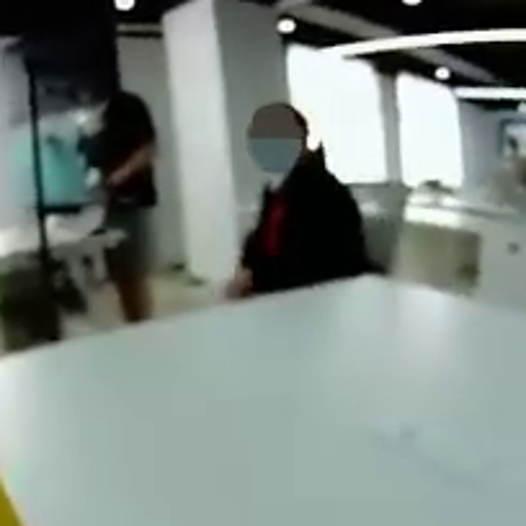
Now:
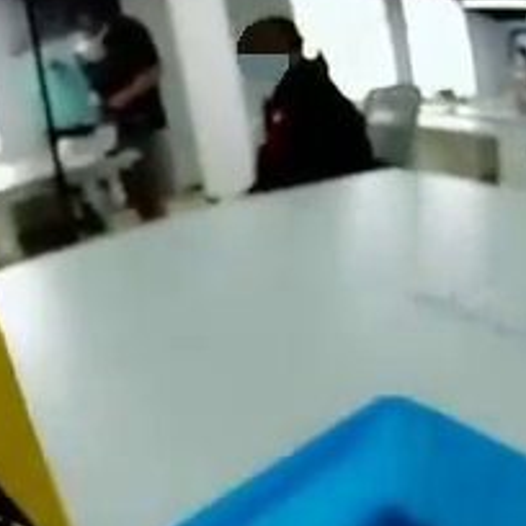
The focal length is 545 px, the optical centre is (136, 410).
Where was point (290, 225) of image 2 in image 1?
[264, 337]
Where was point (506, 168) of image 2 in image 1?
[485, 265]
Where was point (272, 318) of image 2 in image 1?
[233, 449]
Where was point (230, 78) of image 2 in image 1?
[223, 160]
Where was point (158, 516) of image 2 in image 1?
out of view
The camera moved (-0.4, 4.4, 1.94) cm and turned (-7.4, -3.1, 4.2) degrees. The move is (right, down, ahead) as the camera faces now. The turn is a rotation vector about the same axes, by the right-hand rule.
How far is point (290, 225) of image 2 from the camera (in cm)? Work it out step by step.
In image 1: (264, 337)
Lens distortion: too large to triangulate
Depth ≈ 67.3 cm
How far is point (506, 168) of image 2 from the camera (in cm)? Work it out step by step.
In image 1: (485, 265)
Lens distortion: too large to triangulate
Depth ≈ 192.8 cm
